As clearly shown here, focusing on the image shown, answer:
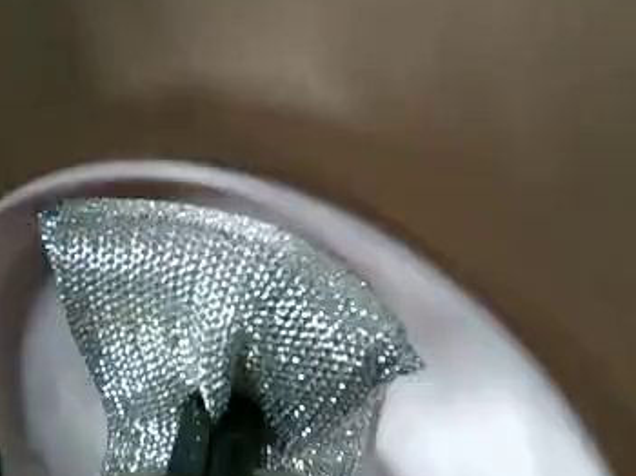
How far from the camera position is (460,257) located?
14.4 centimetres

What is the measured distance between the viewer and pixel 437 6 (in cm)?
12.6

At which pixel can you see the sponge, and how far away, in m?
(224, 329), 0.148 m

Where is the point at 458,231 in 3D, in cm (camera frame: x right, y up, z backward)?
(2.8, 0.1, -14.2)

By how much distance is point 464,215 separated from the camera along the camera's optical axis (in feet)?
0.461

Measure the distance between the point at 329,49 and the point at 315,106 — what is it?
12 millimetres

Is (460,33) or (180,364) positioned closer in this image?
(460,33)

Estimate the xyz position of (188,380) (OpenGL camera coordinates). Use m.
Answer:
(-0.028, -0.030, -0.152)

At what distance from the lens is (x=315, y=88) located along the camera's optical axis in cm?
14.0

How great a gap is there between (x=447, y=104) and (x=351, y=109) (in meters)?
0.019

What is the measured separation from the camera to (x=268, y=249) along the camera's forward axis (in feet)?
0.476

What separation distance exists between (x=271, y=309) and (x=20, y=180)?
3.23 inches

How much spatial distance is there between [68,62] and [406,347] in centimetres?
10.0

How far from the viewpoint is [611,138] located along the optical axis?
12.5cm

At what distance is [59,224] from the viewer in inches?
6.06

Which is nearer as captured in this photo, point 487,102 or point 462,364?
point 487,102

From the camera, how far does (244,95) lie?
5.77 inches
